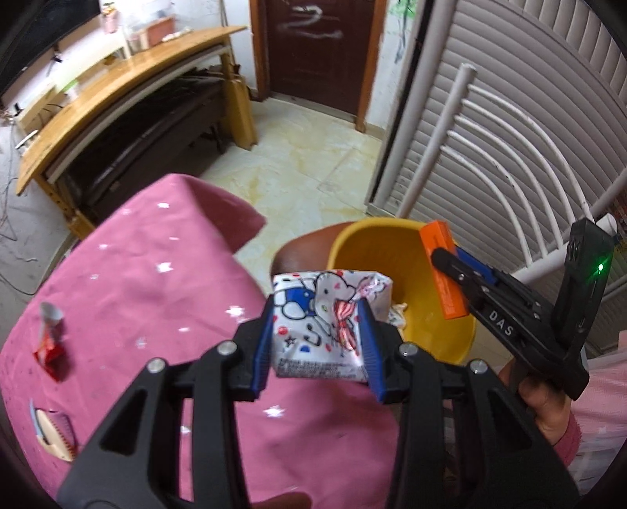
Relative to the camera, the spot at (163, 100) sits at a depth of 0.825 meters.
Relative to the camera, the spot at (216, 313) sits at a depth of 0.166 meters.
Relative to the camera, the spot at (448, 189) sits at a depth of 0.754 meters.
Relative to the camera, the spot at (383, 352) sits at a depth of 0.076 meters.
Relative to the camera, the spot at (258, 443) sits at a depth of 0.122 meters.
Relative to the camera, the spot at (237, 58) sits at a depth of 1.347 meters.
